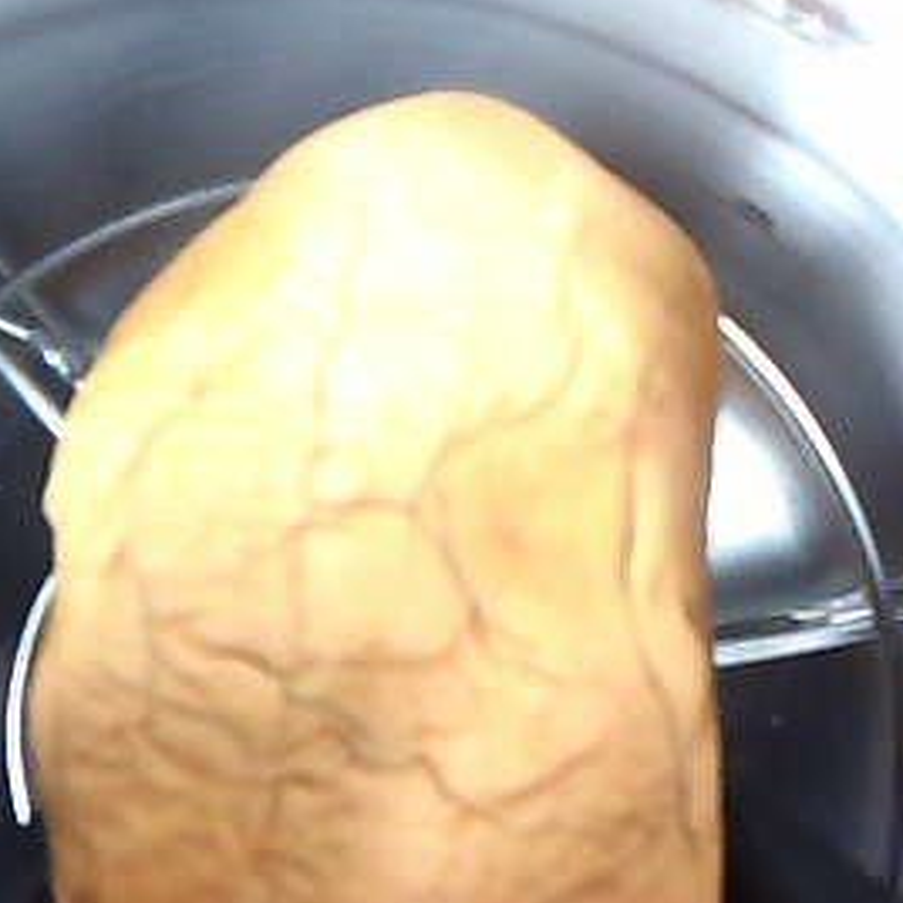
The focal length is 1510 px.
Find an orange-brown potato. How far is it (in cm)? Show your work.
Position in the image: (385, 746)
Edges: (32, 685), (712, 685)
Size in the image = 712 − 32 = 680 px
Real size ≈ 4.5 cm
Distance from the camera = focal length × real size / size in the image = 1510 × 4.5 / 680 = 10.0 cm
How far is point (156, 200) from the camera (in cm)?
16.5
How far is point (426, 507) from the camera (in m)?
0.094
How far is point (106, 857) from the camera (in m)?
0.095
